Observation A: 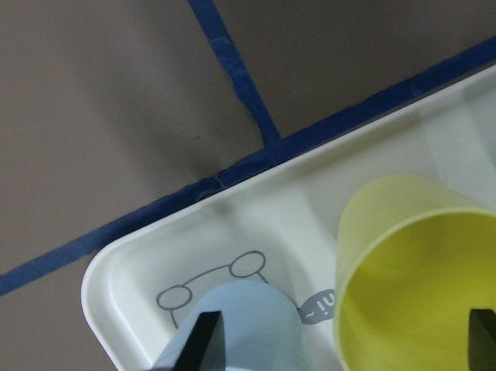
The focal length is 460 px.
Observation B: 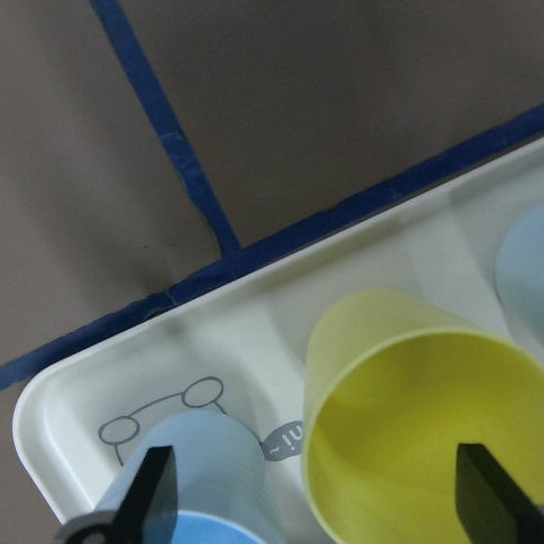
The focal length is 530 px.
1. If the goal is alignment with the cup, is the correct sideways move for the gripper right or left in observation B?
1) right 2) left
1
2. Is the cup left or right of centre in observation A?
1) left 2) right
2
